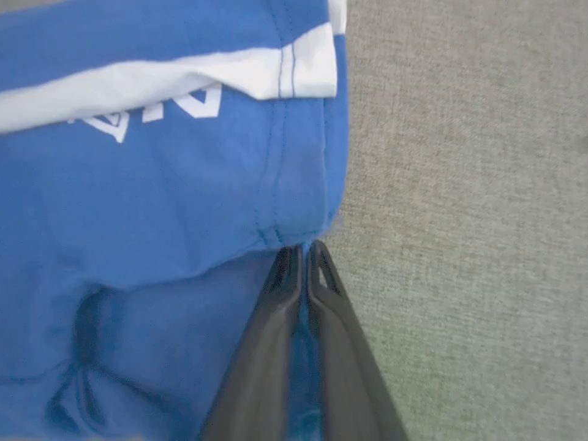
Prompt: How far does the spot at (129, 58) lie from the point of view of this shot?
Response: 0.107 meters

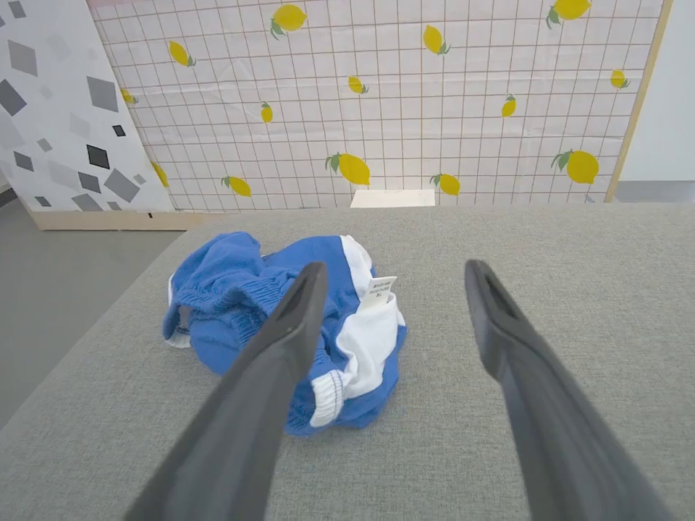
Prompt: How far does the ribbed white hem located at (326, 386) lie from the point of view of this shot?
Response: 0.191 meters

